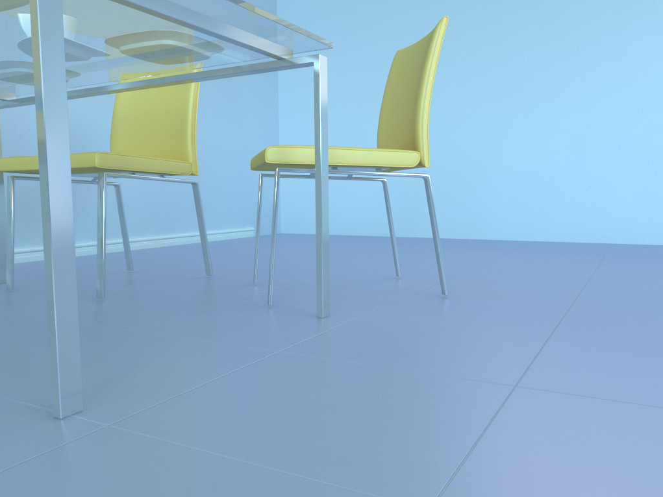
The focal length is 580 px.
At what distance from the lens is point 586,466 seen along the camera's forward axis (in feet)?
1.82

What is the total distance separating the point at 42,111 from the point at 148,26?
49cm

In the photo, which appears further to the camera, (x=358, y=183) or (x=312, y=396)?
(x=358, y=183)

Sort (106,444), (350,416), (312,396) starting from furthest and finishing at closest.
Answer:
1. (312,396)
2. (350,416)
3. (106,444)

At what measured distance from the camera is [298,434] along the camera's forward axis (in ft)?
2.09

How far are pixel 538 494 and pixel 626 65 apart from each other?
2.91 metres

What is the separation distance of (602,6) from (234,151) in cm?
218

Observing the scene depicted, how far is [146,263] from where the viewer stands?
91.3 inches

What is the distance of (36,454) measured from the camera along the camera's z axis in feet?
1.95

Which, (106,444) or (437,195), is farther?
(437,195)

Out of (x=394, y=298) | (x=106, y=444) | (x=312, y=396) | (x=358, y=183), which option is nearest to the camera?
(x=106, y=444)

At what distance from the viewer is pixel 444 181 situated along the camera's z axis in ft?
11.2

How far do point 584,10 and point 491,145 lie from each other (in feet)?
2.64

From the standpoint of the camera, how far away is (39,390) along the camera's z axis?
79 cm

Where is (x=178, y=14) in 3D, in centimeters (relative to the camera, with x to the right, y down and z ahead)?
(-25, -39, 95)

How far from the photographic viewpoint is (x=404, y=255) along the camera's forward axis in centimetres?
250

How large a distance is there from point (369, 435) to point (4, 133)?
2.26m

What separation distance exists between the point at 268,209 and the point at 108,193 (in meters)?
1.33

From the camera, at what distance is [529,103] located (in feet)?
10.2

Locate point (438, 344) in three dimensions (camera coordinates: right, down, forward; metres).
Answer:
(0.19, 0.17, 1.01)

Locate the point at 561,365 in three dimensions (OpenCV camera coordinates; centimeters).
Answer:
(35, 18, 88)

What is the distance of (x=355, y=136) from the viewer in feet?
12.1

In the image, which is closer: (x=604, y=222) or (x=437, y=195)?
(x=604, y=222)
